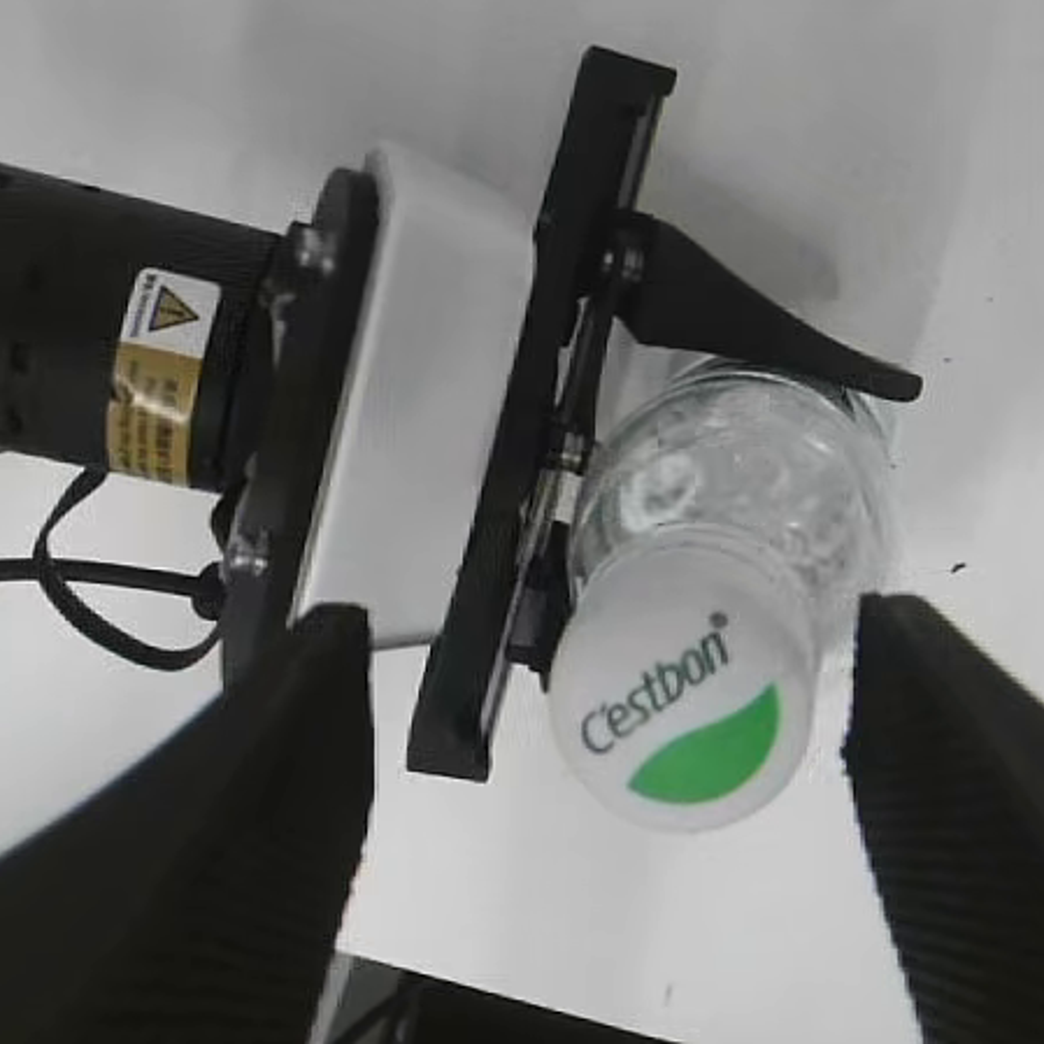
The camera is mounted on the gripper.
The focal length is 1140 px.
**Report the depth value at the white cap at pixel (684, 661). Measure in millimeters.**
Approximately 129 mm.

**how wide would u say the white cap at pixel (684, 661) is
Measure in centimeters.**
Approximately 3.0 cm.

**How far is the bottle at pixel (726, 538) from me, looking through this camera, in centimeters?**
Approximately 14.0 cm.

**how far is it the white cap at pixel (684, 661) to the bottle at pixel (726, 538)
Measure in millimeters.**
Approximately 18 mm.

